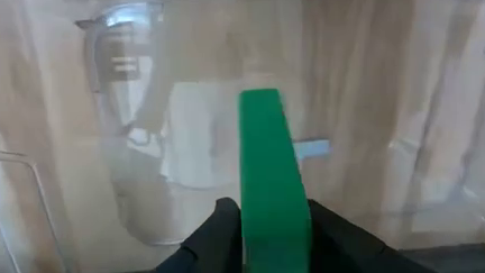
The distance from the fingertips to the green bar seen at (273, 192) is 19 millimetres.
